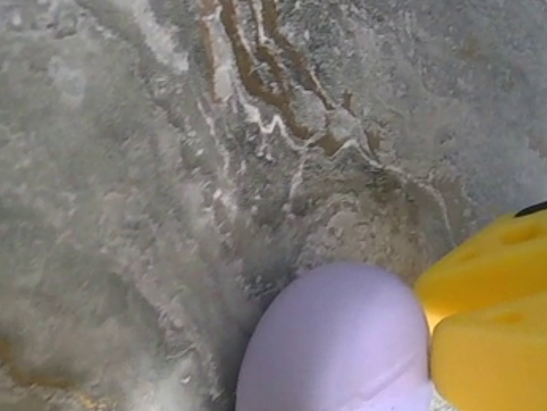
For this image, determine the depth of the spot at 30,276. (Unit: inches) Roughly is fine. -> approx. 3 inches
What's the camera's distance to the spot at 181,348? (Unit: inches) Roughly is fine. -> approx. 4 inches
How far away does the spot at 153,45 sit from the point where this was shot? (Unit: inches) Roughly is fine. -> approx. 4 inches
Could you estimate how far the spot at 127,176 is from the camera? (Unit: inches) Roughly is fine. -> approx. 4 inches
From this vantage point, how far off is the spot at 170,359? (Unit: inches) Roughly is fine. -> approx. 4 inches
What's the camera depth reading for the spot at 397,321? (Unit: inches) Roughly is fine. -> approx. 4 inches
